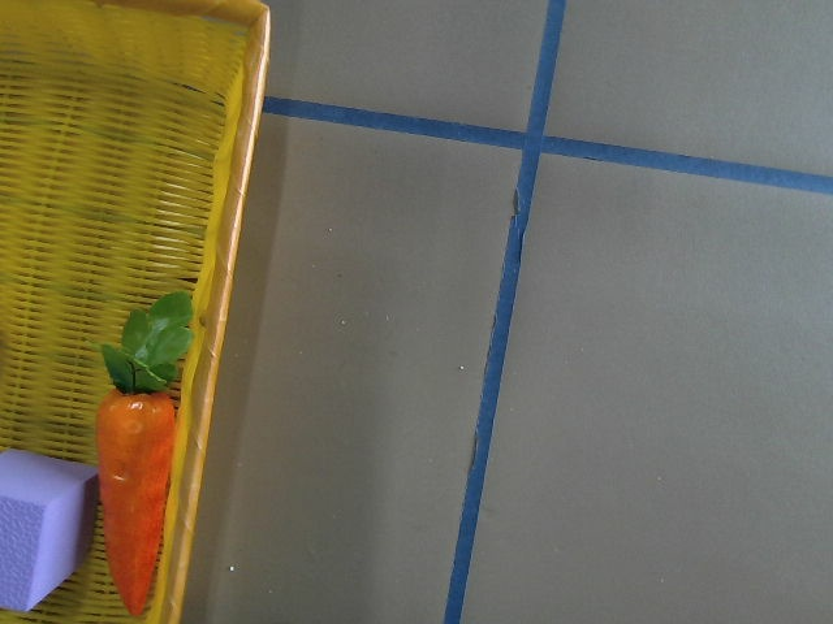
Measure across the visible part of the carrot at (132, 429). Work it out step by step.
True size ≈ 16.0 cm
Edge pixels: (110, 573), (151, 307)
Size in pixels = √((151 - 110)² + (573 - 307)²) = 269 px
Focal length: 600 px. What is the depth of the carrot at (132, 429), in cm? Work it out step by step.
Distance from the camera = focal length · true size / size in pixels = 600 · 16.0 / 269 = 35.7 cm
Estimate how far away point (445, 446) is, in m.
0.369
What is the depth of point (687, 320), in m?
0.357
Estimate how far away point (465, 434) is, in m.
0.368
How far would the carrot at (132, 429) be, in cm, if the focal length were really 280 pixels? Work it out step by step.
Distance from the camera = focal length · true size / size in pixels = 280 · 16.0 / 269 = 16.7 cm
